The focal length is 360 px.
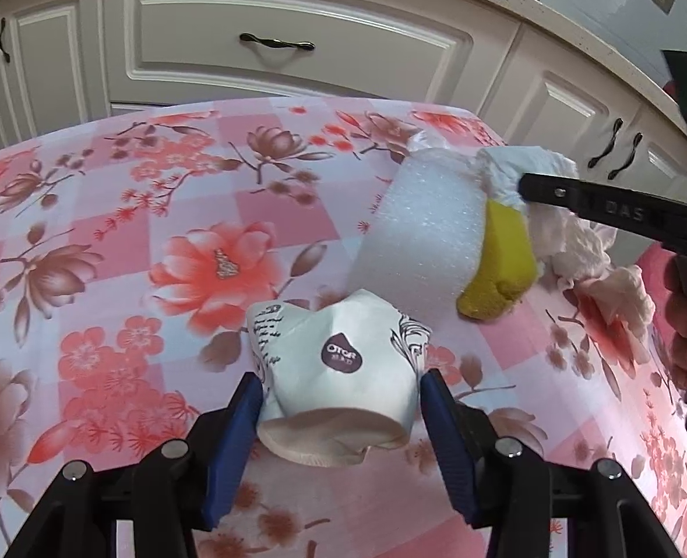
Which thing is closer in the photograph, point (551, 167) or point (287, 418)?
point (287, 418)

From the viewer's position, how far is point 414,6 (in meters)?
0.428

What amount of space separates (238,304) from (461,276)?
111mm

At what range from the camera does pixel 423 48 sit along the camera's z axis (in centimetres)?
48.4

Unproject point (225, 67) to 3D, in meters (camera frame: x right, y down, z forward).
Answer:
(-0.211, -0.383, 0.542)

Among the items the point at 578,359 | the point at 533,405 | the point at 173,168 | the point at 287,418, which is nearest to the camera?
the point at 287,418

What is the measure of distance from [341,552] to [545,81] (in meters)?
0.679

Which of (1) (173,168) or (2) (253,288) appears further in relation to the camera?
(1) (173,168)

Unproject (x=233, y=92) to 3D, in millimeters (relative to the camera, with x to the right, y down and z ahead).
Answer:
(-200, -344, 578)

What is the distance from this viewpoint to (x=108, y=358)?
0.467 ft

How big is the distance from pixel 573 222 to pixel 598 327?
0.282ft

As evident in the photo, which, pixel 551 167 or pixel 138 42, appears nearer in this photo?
pixel 551 167

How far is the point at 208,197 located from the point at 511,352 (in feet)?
0.707

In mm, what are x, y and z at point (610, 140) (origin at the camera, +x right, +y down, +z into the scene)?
(520, -275, 520)

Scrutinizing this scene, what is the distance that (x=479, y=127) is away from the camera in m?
0.407

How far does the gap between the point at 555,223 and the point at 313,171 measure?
0.179 metres

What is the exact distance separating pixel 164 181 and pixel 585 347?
324 millimetres

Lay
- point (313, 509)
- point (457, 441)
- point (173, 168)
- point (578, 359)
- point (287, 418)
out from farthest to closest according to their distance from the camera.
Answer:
point (173, 168)
point (578, 359)
point (313, 509)
point (287, 418)
point (457, 441)

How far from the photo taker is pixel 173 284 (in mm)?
176

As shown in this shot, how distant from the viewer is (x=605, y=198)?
0.462 feet

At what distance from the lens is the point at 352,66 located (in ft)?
1.731

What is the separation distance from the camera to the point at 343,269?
0.684 ft

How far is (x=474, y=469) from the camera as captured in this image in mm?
68
